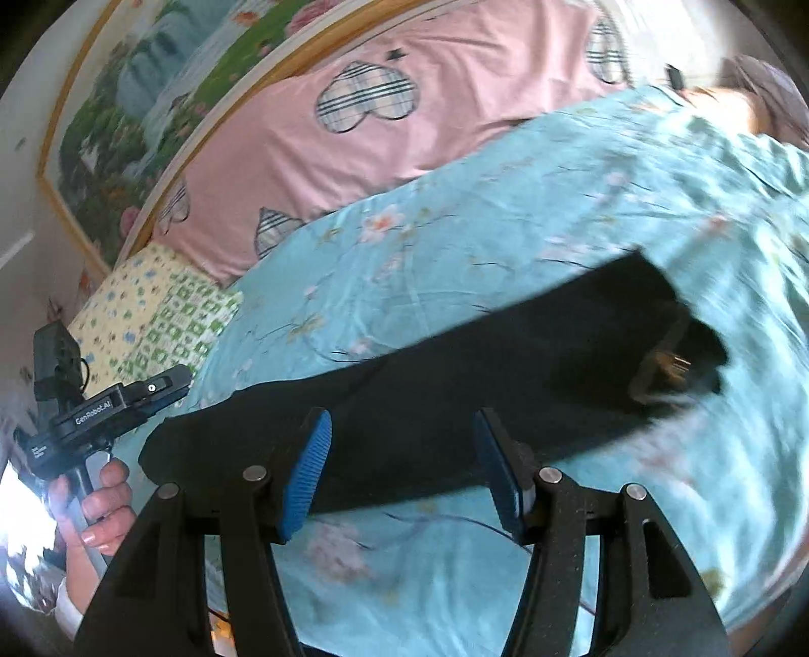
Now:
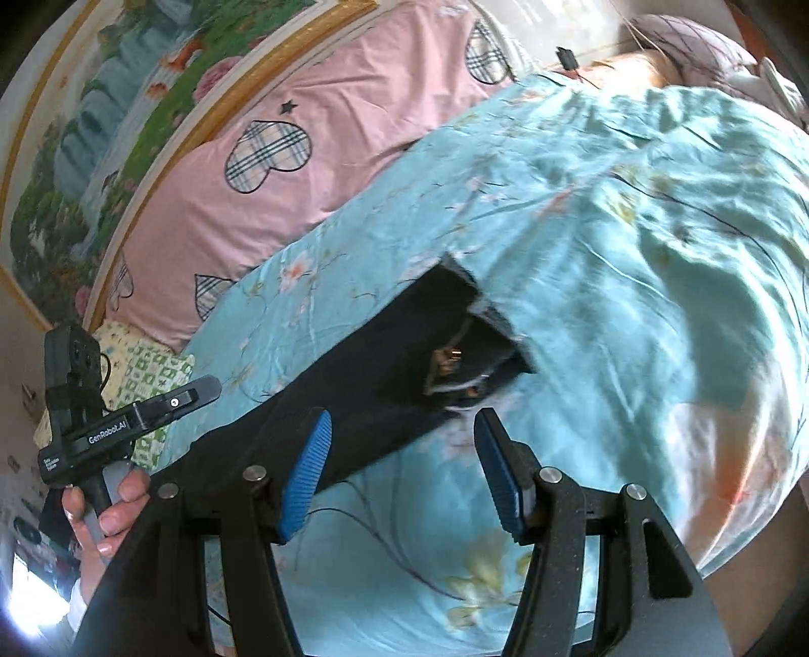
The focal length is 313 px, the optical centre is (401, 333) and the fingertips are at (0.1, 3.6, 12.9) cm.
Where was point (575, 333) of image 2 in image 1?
[747, 364]
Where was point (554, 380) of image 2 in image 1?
[735, 407]
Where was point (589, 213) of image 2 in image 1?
[750, 248]
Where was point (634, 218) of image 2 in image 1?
[780, 267]
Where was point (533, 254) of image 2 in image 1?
[702, 272]
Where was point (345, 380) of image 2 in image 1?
[494, 360]
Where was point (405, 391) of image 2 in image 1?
[592, 391]
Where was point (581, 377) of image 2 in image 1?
[754, 409]
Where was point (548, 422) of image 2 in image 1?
[731, 446]
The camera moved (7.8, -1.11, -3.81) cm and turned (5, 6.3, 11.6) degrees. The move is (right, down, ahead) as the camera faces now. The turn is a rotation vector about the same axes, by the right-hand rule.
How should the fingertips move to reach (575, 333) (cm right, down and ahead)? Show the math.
Match in image 1: (747, 364)
Lens distortion: too large to triangulate
Depth ≈ 13.3 cm
Right of the camera ≈ 8.3 cm
Down from the camera ≈ 0.0 cm
Offset = (right, down, depth) - fingertips = (8.3, 0.0, 13.3) - (0.1, 3.6, 12.9) = (8.2, -3.6, 0.4) cm
If I closed now, would that point be between the fingertips? no
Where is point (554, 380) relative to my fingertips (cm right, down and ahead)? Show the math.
Match in image 1: (735, 407)
Lens distortion: too large to triangulate
Depth ≈ 12.7 cm
Right of the camera ≈ 6.8 cm
Down from the camera ≈ 2.1 cm
Offset = (right, down, depth) - fingertips = (6.8, 2.1, 12.7) - (0.1, 3.6, 12.9) = (6.7, -1.5, -0.2) cm
If I closed now, would that point be between the fingertips? no
